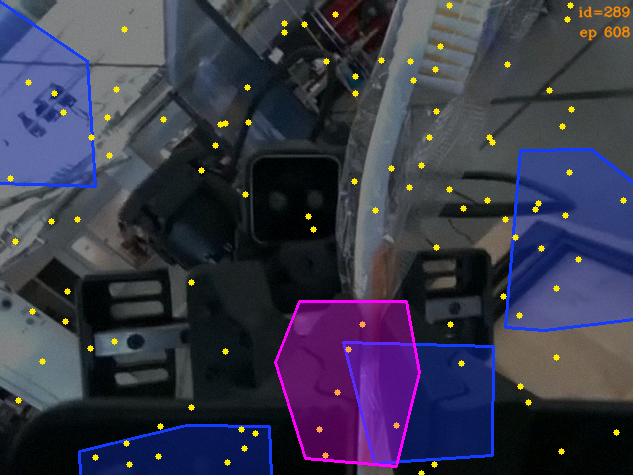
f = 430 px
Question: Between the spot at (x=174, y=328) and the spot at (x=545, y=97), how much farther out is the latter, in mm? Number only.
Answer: 2706

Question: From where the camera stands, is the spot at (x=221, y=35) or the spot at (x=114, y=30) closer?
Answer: spot at (x=221, y=35)

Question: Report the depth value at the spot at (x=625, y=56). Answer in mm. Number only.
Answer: 2519

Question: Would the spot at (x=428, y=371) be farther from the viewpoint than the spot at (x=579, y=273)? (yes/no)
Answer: no

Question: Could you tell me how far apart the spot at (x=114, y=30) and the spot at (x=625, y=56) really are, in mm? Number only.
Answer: 4102

